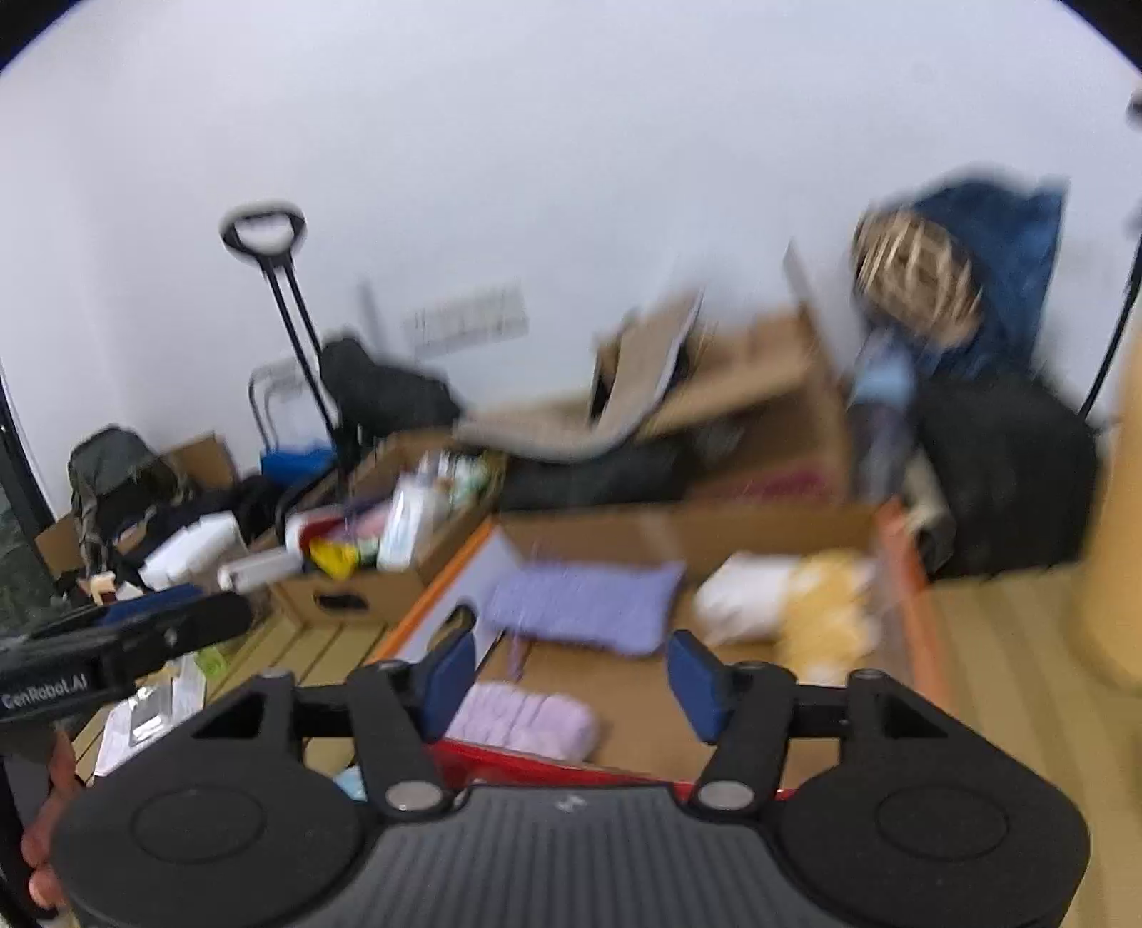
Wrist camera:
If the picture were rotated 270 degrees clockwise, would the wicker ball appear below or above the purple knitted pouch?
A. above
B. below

A. above

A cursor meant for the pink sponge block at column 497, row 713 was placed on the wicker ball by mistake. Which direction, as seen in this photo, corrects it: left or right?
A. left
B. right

A. left

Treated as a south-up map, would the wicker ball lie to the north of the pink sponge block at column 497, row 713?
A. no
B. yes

A. no

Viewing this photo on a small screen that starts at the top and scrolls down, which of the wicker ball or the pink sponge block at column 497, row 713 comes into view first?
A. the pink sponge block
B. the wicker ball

B. the wicker ball

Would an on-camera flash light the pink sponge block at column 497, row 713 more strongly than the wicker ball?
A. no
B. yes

B. yes

